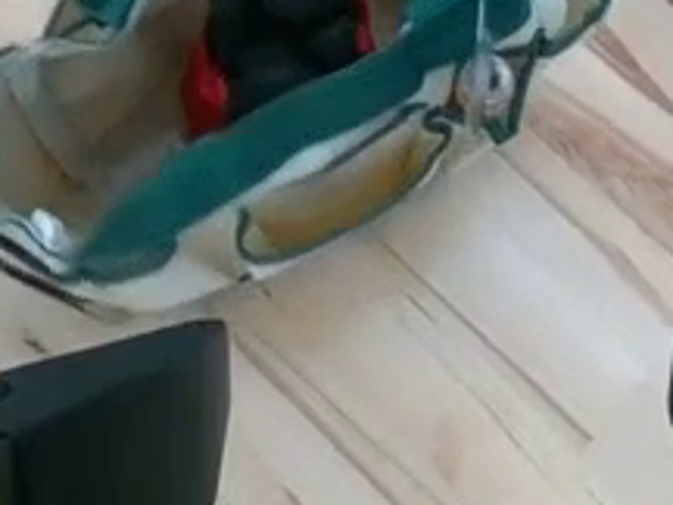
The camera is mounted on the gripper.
Q: is the spot at pixel (509, 300) closer than 620 millimeters to the camera
A: yes
Q: is the spot at pixel (587, 219) closer than 500 millimeters to the camera
A: yes
Q: is the spot at pixel (456, 388) closer than 900 millimeters to the camera
A: yes
Q: is the spot at pixel (23, 17) closer than 660 millimeters to the camera
A: yes
